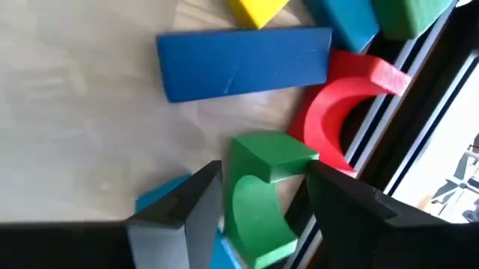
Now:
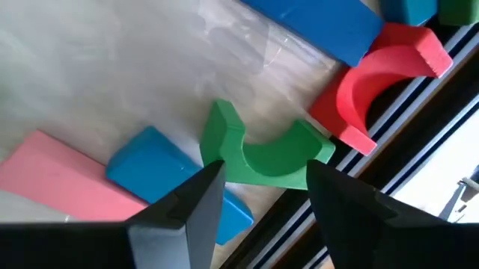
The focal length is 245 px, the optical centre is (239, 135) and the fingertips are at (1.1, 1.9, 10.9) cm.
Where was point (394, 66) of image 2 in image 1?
[355, 91]
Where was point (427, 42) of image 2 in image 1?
[379, 70]
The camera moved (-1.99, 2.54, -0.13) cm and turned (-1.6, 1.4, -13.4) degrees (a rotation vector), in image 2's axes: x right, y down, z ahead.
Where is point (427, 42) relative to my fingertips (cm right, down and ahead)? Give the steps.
Same point in image 1: (379, 70)
Lens distortion: small
Without the rotation = (379, 70) rotated by (1.6, -1.4, 13.4) degrees = (384, 97)
Shift in y = 97 - 42 = 55 px
Pixels from centre = 97 - 135 = -38 px
Depth = (focal length * move down - pixels from centre * move ahead) / shift = (245 * 2.54 - (-38) * (-0.13)) / 55 = (622.3 - 4.94) / 55 = 617.36 / 55 = 11.2 cm
Right of the camera = (x - centre x) * depth / focal length = (427 - 239) * 11.2 / 245 = 8.6 cm
Down from the camera = (y - centre y) * depth / focal length = (42 - 135) * 11.2 / 245 = -4.3 cm
Offset = (right, down, depth) - fingertips = (8.6, -4.3, 11.2) - (1.1, 1.9, 10.9) = (7.5, -6.2, 0.3) cm
Between the fingers? no
